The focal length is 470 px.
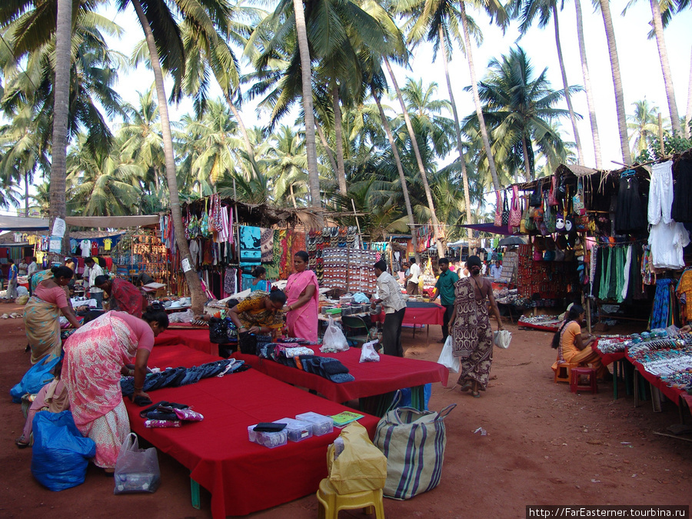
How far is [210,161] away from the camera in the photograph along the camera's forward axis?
33844 millimetres

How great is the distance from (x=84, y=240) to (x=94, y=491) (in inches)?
658

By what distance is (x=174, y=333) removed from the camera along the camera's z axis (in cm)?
776

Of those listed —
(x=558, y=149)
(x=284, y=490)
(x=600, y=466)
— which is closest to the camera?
(x=284, y=490)

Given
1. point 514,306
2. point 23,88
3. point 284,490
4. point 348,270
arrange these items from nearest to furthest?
point 284,490 < point 348,270 < point 514,306 < point 23,88

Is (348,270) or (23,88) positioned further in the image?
(23,88)

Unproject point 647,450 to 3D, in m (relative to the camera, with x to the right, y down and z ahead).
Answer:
(2.81, 1.78, 4.41)

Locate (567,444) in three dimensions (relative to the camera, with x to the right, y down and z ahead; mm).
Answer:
(2184, 1831, 4691)

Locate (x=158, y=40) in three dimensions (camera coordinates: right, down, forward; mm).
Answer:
(-4950, -5793, 12555)

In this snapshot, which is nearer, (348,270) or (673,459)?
(673,459)

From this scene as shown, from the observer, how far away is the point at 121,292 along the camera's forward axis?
6707 mm

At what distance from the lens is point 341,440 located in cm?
312

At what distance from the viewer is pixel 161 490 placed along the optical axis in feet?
11.9

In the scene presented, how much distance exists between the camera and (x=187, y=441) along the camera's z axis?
10.9 ft

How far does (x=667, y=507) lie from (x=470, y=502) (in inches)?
54.3

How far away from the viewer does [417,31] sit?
2248 centimetres

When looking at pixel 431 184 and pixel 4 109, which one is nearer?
pixel 4 109

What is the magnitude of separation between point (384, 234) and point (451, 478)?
62.4ft

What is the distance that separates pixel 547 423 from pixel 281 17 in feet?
64.1

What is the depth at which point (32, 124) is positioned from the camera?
25078 mm

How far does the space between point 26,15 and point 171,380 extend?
15.5 meters

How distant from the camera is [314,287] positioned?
576cm

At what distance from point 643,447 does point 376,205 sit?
2457cm
